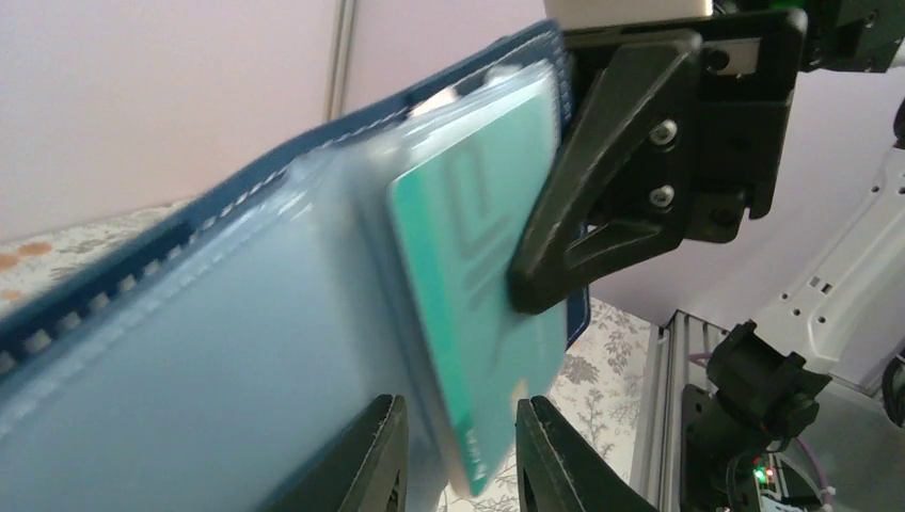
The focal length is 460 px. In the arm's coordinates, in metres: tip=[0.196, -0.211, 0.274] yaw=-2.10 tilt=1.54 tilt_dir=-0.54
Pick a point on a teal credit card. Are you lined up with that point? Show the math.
Teal credit card: at (460, 200)
Spot straight below the gripper: (460, 430)
Gap right in the image ≈ -0.011 m
Gap up in the image ≈ 0.012 m
Image right, in the arm's axes = (cos(yaw), sin(yaw)) = (cos(-2.10), sin(-2.10)) = (-0.505, -0.863)
Image up, in the arm's axes = (-sin(yaw), cos(yaw)) = (0.863, -0.505)
Move = gap right × image right + gap up × image up = -0.011 × (-0.505, -0.863) + 0.012 × (0.863, -0.505) = (0.016, 0.003) m
Target = tip + move = (0.196, -0.211) + (0.016, 0.003) = (0.212, -0.208) m
Length of the move = √(0.016² + 0.003²) = 0.016 m
Lined up (within 0.02 m)? 0.016 < 0.02, so yes
